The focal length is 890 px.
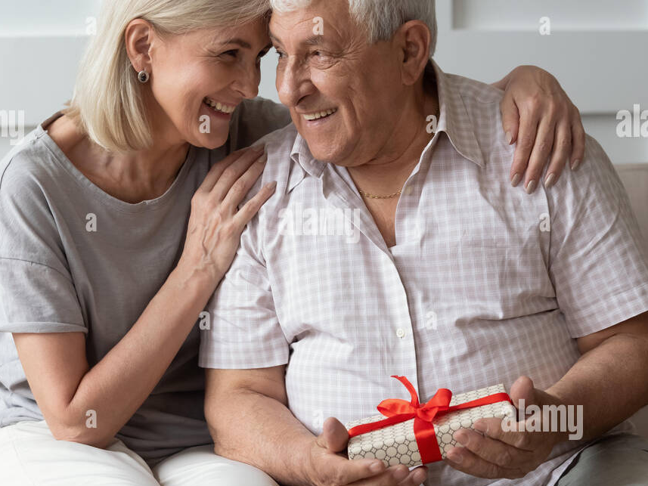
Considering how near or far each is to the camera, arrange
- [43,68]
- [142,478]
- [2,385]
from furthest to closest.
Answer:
[43,68] > [2,385] > [142,478]

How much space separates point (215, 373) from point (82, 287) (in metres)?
0.26

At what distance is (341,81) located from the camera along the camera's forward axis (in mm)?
1388

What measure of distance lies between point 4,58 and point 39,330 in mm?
1081

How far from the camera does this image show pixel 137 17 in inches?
56.7

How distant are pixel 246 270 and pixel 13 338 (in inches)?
15.3

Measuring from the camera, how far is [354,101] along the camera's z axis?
140 centimetres

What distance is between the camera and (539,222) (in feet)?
4.64

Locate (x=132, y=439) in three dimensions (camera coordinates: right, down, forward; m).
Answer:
(-0.32, 0.33, 1.49)

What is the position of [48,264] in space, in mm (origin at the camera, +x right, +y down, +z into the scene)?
(-431, 34, 1385)

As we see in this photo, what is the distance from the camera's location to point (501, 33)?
2.24 m

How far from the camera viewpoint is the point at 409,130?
1495mm

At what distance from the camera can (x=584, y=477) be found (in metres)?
1.34

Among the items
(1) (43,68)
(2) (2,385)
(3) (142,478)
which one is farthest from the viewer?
(1) (43,68)

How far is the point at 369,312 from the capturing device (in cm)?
140

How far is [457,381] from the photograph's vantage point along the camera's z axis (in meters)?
1.38

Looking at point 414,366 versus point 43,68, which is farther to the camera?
point 43,68

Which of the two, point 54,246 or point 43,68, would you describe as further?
point 43,68

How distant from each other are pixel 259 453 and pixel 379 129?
545 mm

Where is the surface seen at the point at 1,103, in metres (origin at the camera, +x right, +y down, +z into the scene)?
(-0.80, -0.34, 2.19)

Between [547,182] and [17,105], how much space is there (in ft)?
4.52

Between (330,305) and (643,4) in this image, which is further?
(643,4)

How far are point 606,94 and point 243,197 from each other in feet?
3.86
